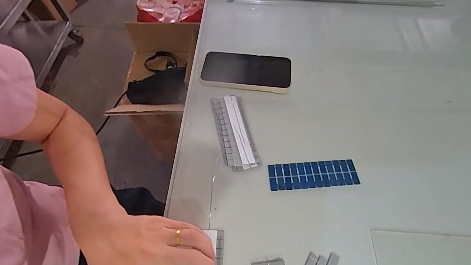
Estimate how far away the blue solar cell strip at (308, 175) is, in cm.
34.8
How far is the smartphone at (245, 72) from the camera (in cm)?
43.7
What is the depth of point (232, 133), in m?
0.373
